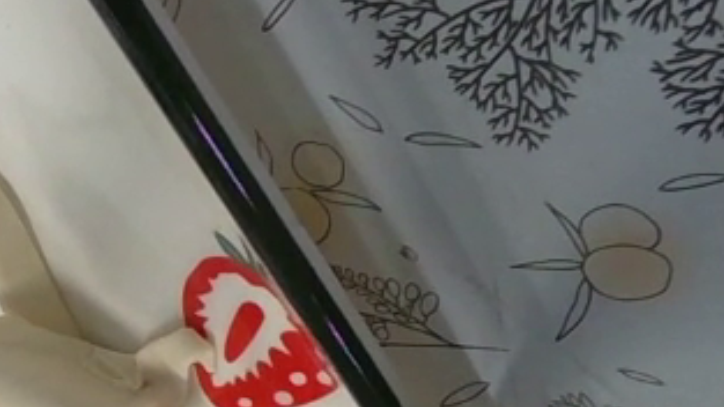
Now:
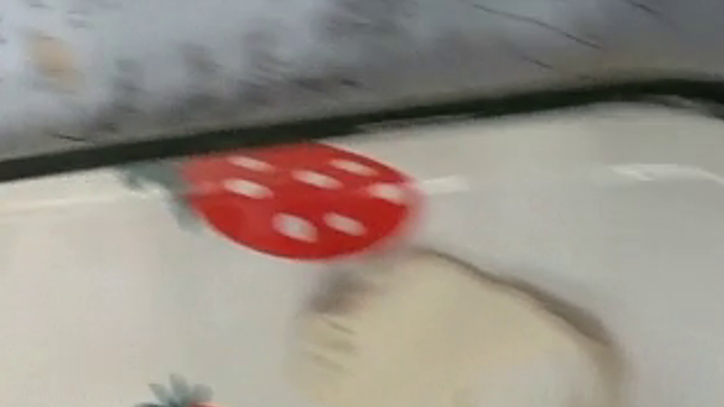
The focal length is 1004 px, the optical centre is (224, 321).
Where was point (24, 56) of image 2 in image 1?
out of view
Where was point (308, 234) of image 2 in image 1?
out of view
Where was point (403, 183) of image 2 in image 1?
out of view
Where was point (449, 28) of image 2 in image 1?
out of view
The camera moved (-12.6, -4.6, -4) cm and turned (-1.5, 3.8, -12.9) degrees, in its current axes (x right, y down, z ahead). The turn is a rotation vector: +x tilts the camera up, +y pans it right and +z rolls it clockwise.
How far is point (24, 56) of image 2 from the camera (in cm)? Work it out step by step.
Same point in image 1: out of view, so can't triangulate
Estimated depth ≈ 27.7 cm
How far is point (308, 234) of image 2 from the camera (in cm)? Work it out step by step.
Same point in image 1: out of view, so can't triangulate
Estimated depth ≈ 24.6 cm
